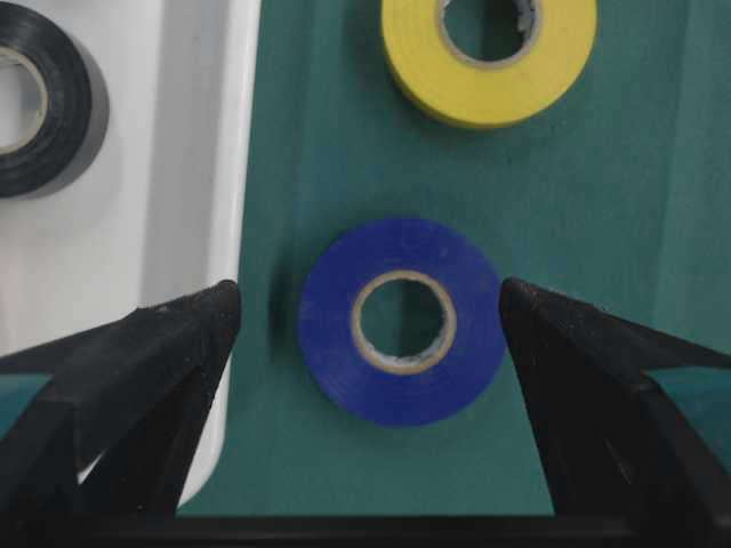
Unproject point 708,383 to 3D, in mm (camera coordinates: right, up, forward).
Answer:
(46, -15, 95)

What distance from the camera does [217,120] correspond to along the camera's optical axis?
0.233 m

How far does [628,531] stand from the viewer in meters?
0.090

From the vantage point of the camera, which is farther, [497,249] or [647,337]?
[497,249]

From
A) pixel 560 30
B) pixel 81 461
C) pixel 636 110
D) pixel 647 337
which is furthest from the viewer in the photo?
pixel 636 110

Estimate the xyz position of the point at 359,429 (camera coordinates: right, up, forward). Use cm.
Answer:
(0.2, -6.1, 27.6)

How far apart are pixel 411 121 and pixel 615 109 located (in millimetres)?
76

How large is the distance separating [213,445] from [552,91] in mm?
165

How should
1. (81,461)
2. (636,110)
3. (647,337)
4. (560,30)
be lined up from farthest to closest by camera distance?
(636,110), (560,30), (647,337), (81,461)

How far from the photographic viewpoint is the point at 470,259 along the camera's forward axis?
254 millimetres

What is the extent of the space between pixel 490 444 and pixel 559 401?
153mm

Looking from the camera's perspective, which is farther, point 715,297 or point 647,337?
point 715,297

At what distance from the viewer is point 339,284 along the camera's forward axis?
25.5 centimetres

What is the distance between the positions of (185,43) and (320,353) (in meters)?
0.123

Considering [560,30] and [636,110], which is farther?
[636,110]

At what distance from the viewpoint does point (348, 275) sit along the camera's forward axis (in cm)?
25.5

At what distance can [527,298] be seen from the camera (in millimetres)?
141

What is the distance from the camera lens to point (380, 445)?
0.277 m

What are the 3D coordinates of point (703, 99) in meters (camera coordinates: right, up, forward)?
(0.130, 0.063, 0.270)

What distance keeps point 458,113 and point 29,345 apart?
0.586ft

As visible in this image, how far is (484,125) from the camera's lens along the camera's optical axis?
25.5cm

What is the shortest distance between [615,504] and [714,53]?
0.214m

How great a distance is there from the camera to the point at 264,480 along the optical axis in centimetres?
27.7
